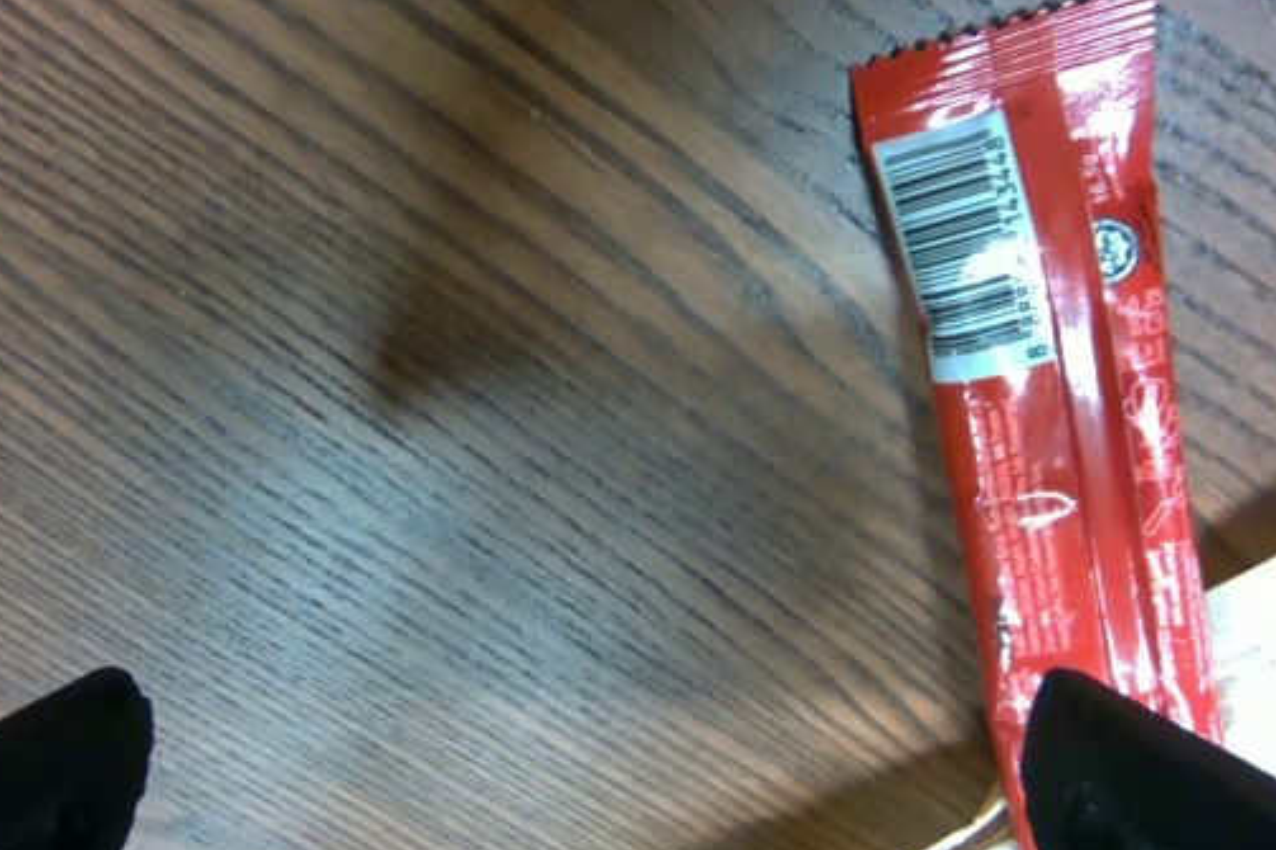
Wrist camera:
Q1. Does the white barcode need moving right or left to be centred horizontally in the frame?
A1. left

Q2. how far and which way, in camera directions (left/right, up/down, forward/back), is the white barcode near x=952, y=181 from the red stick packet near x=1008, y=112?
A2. left 6 mm, down 8 mm and forward 3 mm

